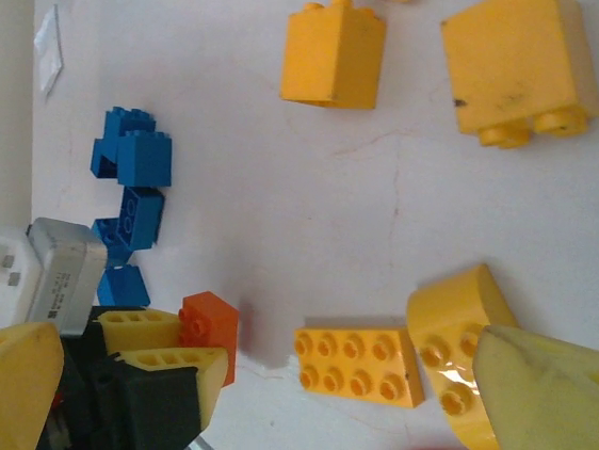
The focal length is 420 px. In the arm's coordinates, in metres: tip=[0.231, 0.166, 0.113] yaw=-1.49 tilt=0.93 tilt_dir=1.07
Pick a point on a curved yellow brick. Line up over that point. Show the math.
Curved yellow brick: at (456, 327)
Where the gripper would land: (451, 284)
Gap right in the picture: about 0.005 m
Gap up in the picture: about -0.013 m
Picture right, in the arm's axes = (cos(yaw), sin(yaw)) = (cos(-1.49), sin(-1.49)) = (0.081, -0.997)
Picture up, in the arm's axes = (-sin(yaw), cos(yaw)) = (0.997, 0.081)
Move = gap right * picture right + gap up * picture up = 0.005 * (0.081, -0.997) + (-0.013) * (0.997, 0.081) = (-0.013, -0.006) m
Target = tip + move = (0.231, 0.166) + (-0.013, -0.006) = (0.218, 0.160) m
Distance to move = sqrt((-0.013)^2 + (-0.006)^2) = 0.014 m
Lined up before the move (within 0.02 m)? 0.014 < 0.02, so yes
